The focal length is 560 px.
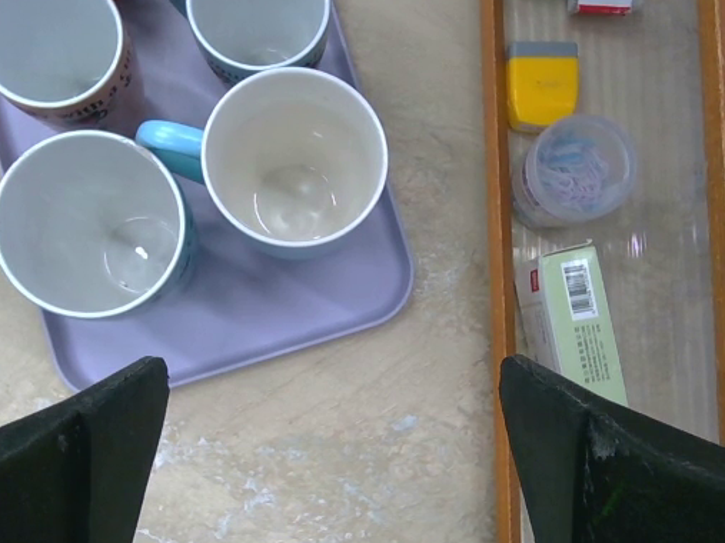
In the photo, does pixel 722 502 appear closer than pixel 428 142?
Yes

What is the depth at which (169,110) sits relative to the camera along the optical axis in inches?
13.78

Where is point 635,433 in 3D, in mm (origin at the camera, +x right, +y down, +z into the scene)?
(44, 26, 90)

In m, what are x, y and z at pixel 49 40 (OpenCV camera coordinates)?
(-0.165, -0.122, 0.294)

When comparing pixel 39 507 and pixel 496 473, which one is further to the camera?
pixel 496 473

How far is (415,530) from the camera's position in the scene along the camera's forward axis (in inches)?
13.50

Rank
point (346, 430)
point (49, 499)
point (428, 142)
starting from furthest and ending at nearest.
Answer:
point (428, 142) → point (346, 430) → point (49, 499)

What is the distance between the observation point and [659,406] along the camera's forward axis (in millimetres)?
372

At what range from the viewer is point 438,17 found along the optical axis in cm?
38.4

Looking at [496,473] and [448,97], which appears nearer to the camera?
[496,473]

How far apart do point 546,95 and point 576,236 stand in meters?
0.092

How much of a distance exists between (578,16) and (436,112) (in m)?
0.119

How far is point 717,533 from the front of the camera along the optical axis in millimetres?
65

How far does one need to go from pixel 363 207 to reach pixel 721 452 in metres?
0.197

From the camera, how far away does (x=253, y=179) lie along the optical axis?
0.332m

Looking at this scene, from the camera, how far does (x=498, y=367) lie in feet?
1.102

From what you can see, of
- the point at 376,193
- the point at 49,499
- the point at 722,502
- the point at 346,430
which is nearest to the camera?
the point at 722,502

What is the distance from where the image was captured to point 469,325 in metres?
0.363

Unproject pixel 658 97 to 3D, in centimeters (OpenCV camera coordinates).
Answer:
(20.1, -11.7, 39.5)

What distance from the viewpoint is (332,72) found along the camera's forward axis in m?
0.366

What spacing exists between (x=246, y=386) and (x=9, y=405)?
142 millimetres

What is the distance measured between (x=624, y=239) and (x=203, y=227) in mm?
275

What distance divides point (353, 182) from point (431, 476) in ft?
0.616
